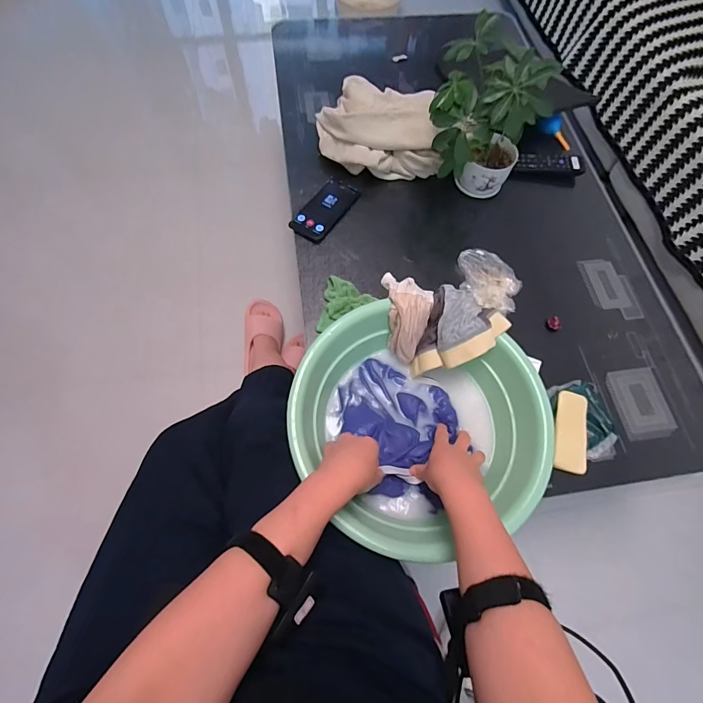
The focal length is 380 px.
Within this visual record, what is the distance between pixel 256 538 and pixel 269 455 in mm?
196

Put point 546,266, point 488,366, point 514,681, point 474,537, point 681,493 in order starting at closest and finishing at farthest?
point 514,681
point 474,537
point 488,366
point 546,266
point 681,493

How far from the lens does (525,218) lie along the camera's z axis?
81.2cm

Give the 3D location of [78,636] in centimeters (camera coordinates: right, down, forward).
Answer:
(-30.4, 31.7, 42.4)

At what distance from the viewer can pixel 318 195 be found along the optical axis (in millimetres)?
795

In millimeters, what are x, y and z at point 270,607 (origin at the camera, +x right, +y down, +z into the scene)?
(-69, 218, 324)

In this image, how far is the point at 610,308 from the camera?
2.388ft

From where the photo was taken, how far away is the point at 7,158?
1.59 meters

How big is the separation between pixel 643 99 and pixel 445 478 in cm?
138.2

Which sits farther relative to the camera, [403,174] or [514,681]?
[403,174]

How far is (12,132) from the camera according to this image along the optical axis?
161.4 centimetres

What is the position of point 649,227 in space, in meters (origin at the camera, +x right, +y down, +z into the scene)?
(0.919, -0.382, 1.175)

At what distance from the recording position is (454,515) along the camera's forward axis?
397 millimetres

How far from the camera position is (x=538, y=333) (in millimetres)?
709

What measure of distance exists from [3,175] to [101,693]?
2089 mm

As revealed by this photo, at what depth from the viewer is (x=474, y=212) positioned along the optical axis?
864mm

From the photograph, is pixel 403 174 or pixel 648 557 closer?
pixel 403 174

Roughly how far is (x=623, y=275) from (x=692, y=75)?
2.652ft

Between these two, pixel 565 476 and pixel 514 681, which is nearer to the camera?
pixel 514 681

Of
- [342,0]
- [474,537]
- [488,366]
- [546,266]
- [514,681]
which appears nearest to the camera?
[514,681]

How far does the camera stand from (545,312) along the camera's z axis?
71.4cm

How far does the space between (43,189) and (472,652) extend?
87.52 inches

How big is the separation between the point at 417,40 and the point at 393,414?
1.01 m
